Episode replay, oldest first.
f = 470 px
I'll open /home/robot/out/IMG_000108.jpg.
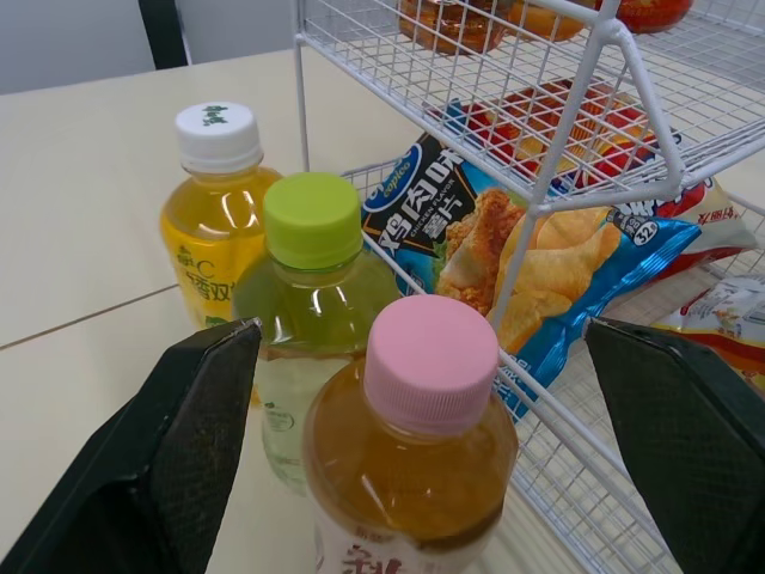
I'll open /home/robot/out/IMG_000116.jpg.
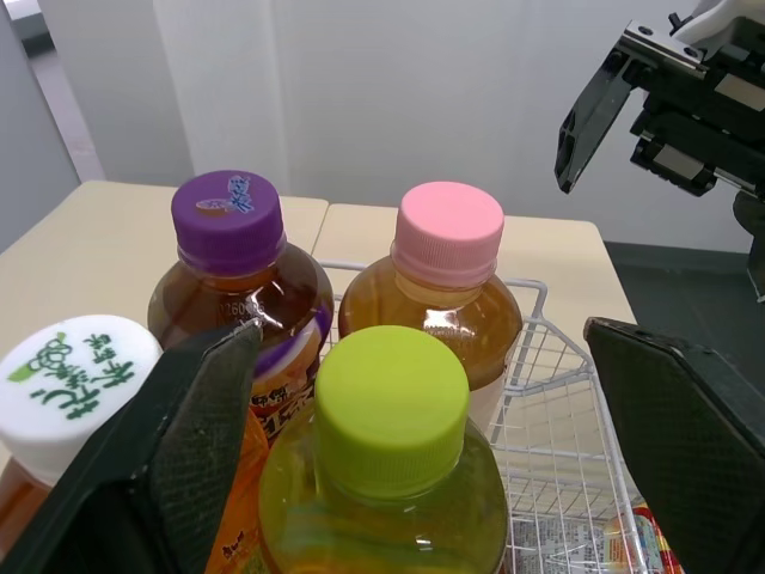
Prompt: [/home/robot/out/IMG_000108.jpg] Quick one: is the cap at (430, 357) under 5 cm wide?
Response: yes

